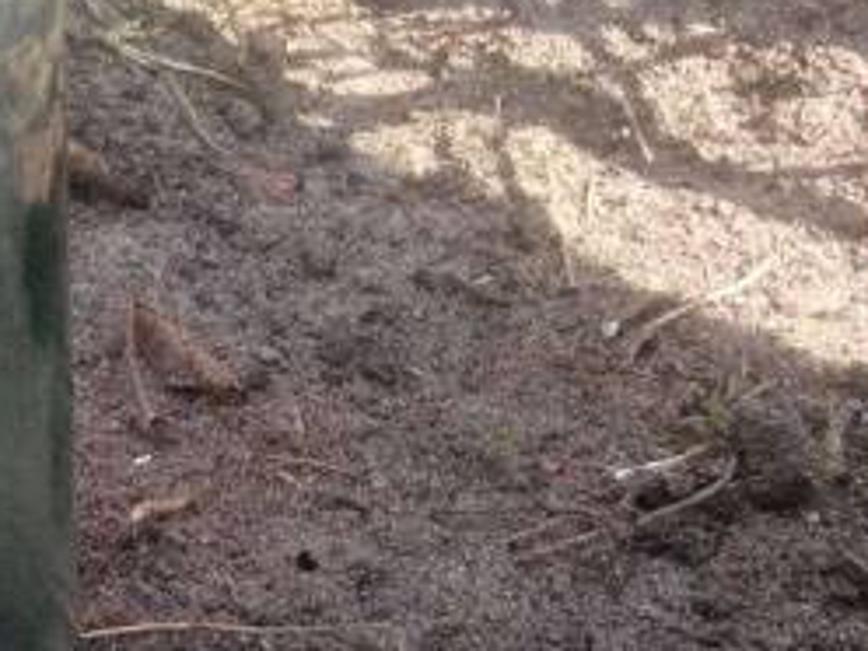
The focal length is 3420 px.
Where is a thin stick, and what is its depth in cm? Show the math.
Position in the image: (232, 628)
Edges: (78, 631), (393, 624)
Apparent size = sqrt((393 - 78)^2 + (631 - 624)^2) = 315 px
Real size: about 6.3 cm
Depth = focal length * real size / apparent size = 3420 * 6.3 / 315 = 68.4 cm
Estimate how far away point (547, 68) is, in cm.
87.7
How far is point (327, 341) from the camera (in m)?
0.781
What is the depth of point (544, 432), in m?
0.747
